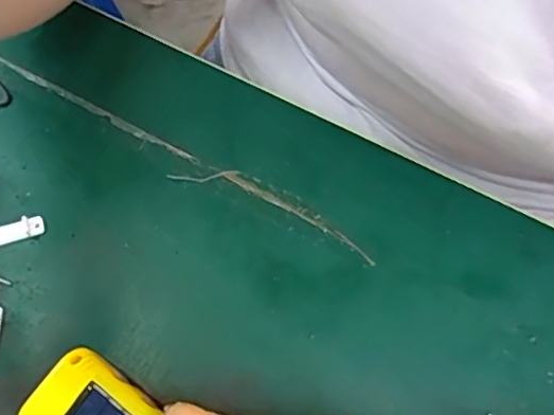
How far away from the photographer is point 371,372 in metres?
0.27

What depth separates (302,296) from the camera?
0.28 metres

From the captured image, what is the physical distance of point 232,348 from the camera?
27.7 centimetres

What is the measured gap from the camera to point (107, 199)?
30.9 cm

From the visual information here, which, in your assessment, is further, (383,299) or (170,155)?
(170,155)

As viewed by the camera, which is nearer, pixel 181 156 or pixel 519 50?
pixel 519 50

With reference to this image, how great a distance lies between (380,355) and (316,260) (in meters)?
0.05

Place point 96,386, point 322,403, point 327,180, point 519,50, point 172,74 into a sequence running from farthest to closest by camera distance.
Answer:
point 172,74
point 327,180
point 322,403
point 96,386
point 519,50

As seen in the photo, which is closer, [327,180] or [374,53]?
[374,53]

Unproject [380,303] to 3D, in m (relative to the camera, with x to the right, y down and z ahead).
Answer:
(0.049, 0.046, 0.286)

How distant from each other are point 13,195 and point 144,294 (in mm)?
93

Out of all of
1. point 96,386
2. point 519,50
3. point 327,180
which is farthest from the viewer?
point 327,180

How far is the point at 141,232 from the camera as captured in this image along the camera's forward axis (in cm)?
30.0

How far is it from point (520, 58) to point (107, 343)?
8.34 inches

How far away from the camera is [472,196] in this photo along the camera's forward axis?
0.30 metres

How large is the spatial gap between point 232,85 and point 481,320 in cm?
17.9

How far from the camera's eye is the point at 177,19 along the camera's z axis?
4.182ft

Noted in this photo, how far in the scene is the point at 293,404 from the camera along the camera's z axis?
10.46 inches

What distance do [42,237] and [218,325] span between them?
0.10 meters

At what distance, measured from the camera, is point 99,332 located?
280 millimetres

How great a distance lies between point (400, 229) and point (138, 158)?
143mm

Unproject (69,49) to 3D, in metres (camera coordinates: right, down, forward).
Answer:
(-0.123, -0.094, 0.346)

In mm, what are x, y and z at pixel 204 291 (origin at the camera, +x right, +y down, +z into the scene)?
(-35, 41, 288)
